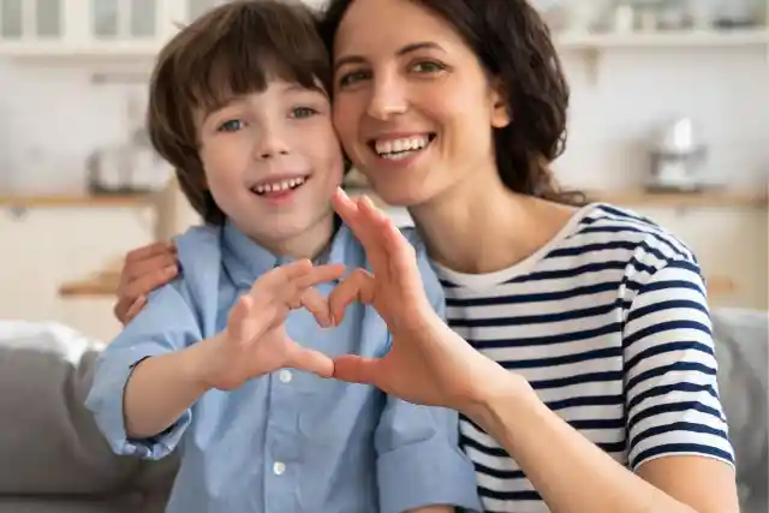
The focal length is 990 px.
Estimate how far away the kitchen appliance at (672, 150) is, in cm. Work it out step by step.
Opposite edges: (682, 117), (682, 191)
True span ≈ 29.3 cm
Span in the image = 191 - 117 = 74 px
Depth = focal length × true span / span in the image = 990 × 29.3 / 74 = 392.0 cm
